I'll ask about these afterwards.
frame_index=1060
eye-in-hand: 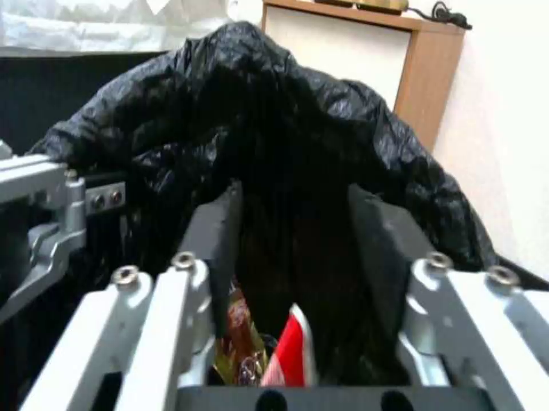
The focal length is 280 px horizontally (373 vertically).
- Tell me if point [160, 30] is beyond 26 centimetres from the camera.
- Yes.
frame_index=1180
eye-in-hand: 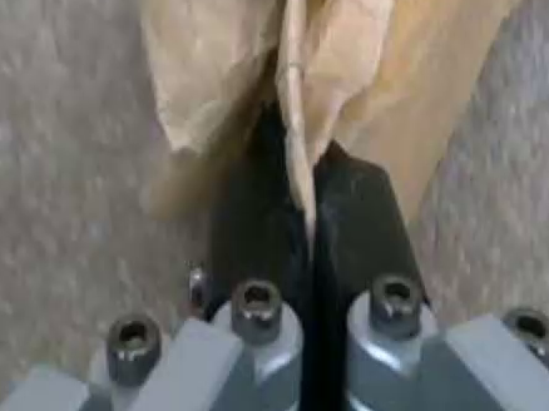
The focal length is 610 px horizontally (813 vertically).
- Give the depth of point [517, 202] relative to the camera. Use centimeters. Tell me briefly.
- About 19.5 centimetres.
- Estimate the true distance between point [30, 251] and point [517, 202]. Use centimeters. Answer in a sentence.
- The distance is about 14.7 centimetres.
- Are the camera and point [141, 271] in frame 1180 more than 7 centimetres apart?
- Yes.
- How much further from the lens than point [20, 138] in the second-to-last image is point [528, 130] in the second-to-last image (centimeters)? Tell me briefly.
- About 14.3 centimetres further away.
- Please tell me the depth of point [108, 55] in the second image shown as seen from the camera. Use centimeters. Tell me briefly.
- Around 18.4 centimetres.
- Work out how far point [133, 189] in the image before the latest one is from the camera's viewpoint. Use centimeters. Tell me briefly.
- 12.4 centimetres, roughly.
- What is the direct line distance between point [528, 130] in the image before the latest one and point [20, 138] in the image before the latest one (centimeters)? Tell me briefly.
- Estimated: 108.0 centimetres.
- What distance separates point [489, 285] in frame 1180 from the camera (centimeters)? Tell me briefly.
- Estimated at 18.8 centimetres.
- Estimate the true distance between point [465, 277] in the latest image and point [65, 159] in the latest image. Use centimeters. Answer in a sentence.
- The distance is about 12.2 centimetres.
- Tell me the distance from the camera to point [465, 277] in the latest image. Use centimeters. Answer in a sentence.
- It's about 18.8 centimetres away.
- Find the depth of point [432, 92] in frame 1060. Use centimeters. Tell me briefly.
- 63.9 centimetres, roughly.
